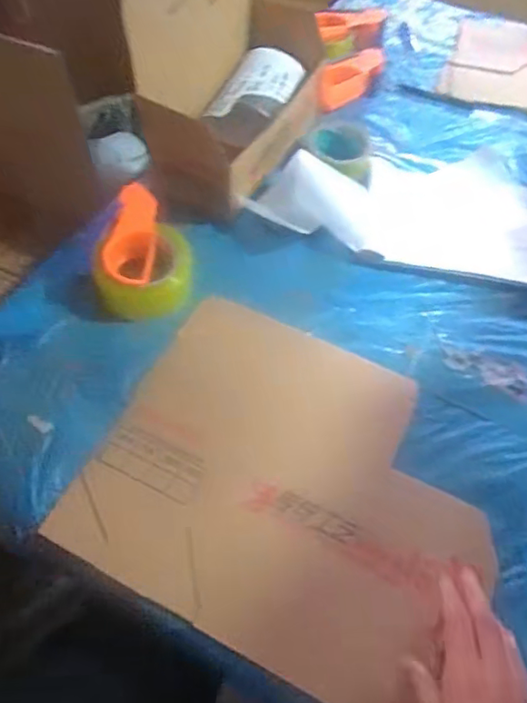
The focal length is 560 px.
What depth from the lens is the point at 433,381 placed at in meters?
0.613

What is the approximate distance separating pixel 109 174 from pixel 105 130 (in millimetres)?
102

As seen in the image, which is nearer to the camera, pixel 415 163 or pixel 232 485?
pixel 232 485

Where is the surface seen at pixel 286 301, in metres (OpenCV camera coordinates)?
(0.027, -0.058, 0.657)

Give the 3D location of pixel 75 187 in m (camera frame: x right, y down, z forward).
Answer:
(-0.311, -0.272, 0.924)

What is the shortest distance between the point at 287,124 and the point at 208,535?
1.811 feet

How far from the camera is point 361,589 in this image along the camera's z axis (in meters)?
0.488

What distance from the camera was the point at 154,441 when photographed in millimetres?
558

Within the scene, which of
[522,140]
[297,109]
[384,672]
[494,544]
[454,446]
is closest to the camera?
[384,672]

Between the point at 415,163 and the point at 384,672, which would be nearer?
the point at 384,672

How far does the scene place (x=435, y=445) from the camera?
1.869 feet

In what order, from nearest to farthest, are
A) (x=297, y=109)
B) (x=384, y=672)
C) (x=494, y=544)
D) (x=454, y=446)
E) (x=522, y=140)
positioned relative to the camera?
(x=384, y=672) < (x=494, y=544) < (x=454, y=446) < (x=297, y=109) < (x=522, y=140)

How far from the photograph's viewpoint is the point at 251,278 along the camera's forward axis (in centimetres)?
67.9

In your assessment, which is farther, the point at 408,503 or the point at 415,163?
the point at 415,163

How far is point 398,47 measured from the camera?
1.059m

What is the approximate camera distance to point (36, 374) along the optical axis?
599 millimetres

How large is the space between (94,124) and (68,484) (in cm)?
77.3

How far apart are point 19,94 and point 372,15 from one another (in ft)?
2.063

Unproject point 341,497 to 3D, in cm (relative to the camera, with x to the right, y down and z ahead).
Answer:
(7.4, 13.9, 53.3)

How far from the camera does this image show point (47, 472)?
0.550m

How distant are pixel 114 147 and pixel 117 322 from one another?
604mm

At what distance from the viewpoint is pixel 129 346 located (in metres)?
0.617

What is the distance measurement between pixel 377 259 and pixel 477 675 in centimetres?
45.6
